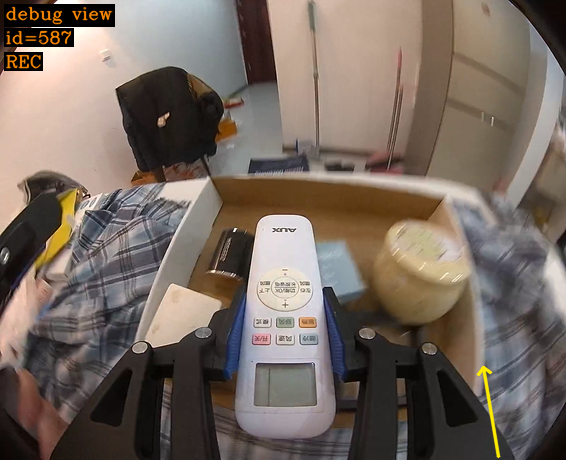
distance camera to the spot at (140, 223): 21cm
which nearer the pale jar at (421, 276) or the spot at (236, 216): The pale jar at (421, 276)
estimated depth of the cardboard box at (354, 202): 20cm
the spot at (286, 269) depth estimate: 12cm
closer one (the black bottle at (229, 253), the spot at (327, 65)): The black bottle at (229, 253)
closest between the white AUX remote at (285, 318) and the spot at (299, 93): The white AUX remote at (285, 318)
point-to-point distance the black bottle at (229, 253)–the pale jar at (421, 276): 13cm
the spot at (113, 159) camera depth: 126cm
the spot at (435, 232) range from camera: 13cm
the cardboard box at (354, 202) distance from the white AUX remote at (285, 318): 14cm
